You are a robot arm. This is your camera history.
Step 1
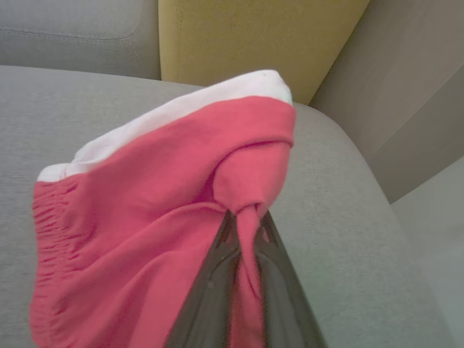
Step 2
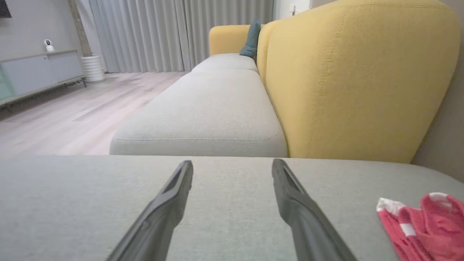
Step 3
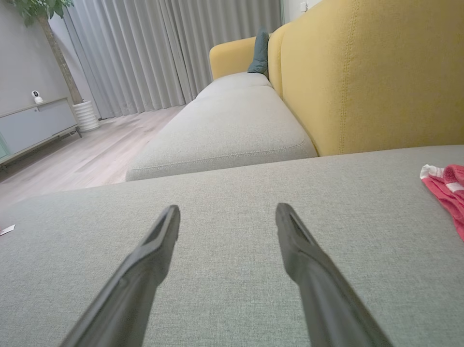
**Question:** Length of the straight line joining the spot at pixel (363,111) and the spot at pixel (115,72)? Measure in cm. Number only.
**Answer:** 403.5

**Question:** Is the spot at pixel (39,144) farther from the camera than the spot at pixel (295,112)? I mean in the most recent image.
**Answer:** Yep

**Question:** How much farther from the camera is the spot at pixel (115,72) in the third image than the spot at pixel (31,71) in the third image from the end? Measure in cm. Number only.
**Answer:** 341.5

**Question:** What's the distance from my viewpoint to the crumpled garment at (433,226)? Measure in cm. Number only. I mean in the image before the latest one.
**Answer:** 20.6

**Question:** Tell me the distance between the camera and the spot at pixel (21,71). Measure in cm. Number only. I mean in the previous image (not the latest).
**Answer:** 188.8

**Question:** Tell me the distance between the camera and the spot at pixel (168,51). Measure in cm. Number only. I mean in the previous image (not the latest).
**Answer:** 360.6

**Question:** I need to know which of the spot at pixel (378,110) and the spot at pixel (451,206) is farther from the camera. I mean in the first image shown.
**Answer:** spot at pixel (451,206)

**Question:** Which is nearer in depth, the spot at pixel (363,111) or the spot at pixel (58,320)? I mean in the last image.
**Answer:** spot at pixel (58,320)

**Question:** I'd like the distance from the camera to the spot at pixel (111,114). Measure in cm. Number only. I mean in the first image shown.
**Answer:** 25.6

